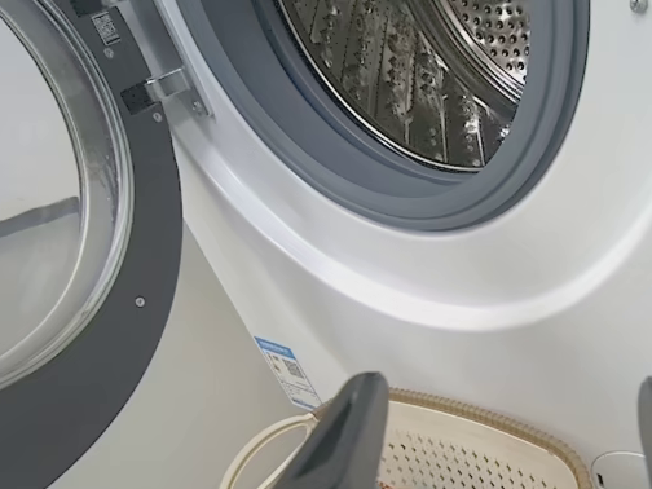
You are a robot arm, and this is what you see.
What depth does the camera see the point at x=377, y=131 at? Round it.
21 inches
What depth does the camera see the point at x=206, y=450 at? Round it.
31 inches
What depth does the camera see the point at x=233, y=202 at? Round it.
23 inches
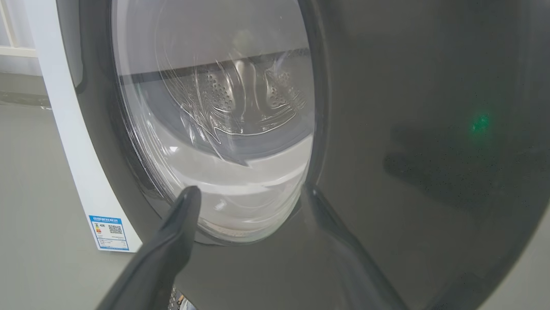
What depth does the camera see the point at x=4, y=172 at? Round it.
28 inches
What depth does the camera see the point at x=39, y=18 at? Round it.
11 inches
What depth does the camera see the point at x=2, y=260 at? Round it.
19 inches
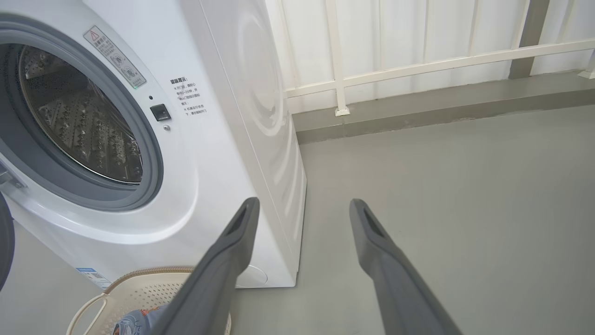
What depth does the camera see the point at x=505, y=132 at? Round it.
32 inches
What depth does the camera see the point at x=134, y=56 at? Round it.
10 inches
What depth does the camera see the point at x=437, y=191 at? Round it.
27 inches
